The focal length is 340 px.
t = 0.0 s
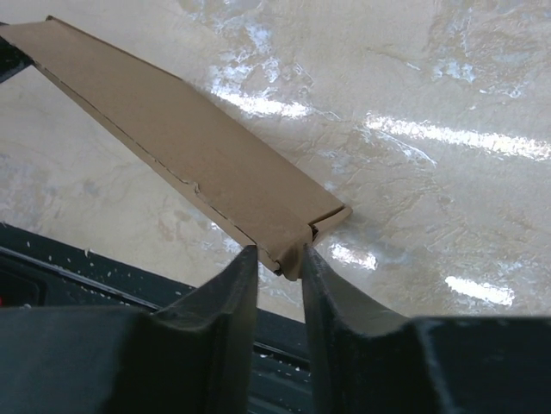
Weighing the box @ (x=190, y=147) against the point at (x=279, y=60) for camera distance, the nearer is the box @ (x=190, y=147).
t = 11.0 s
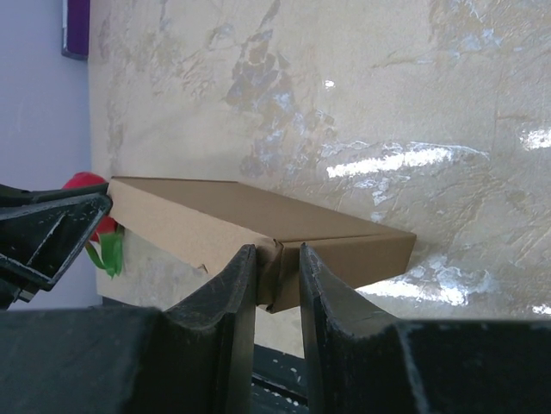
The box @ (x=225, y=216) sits 6.9 in from the camera.
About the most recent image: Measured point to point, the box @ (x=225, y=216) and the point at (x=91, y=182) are 19.0 in apart.
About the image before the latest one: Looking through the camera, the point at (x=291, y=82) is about 11.3 in away.
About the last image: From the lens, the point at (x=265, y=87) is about 13.1 in away.
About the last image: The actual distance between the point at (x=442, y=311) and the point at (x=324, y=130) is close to 6.5 in.
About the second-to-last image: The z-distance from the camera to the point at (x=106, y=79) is 7.5 in.
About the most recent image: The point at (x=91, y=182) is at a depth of 22.0 in.
